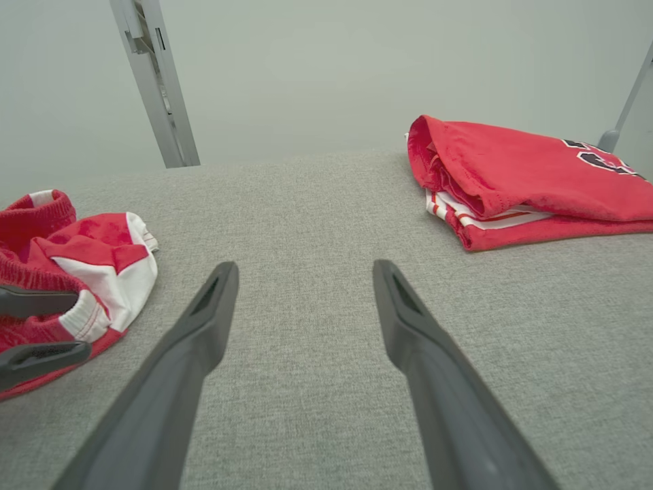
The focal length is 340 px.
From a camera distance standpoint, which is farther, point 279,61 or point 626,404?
point 279,61

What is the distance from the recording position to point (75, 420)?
0.157 m

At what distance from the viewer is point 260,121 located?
27.13 inches

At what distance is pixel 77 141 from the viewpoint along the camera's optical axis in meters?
0.656

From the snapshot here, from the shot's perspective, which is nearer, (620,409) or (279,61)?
(620,409)

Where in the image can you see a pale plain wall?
(300,68)

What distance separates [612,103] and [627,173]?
61.2 centimetres

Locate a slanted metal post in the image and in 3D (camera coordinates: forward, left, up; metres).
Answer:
(158, 82), at (0.619, 0.326, 0.316)

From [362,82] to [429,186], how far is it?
44.9 centimetres

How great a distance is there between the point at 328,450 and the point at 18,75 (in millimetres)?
829

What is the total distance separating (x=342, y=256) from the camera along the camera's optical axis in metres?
0.251

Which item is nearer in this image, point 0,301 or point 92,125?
point 0,301

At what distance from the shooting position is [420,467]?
5.96 inches

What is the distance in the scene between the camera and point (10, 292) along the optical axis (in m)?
0.156

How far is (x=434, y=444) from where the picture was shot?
0.065m

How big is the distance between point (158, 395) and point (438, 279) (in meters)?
0.204

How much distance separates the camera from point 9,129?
617 mm

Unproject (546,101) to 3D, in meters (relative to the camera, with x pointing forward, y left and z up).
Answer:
(0.746, -0.466, 0.306)

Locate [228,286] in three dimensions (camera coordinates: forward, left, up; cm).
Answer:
(9.7, 2.9, -1.2)
